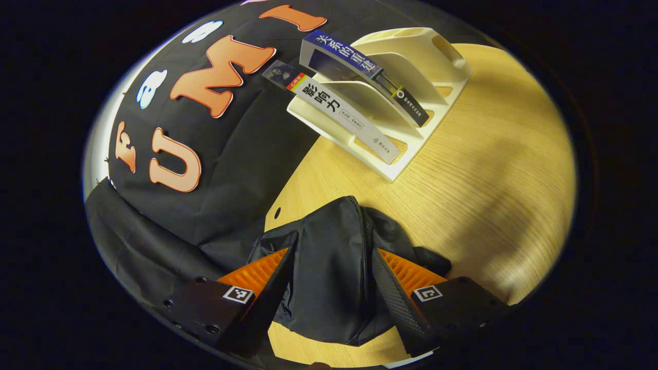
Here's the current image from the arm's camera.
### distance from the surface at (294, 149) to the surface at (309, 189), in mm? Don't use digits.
Two hundred ninety millimetres

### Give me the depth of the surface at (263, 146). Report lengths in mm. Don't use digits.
Six hundred thirty-three millimetres

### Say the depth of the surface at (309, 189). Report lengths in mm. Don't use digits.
Four hundred ninety-six millimetres

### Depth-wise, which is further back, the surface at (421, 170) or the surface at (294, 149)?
The surface at (294, 149)

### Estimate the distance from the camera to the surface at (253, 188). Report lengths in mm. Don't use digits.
Seven hundred thirty-five millimetres

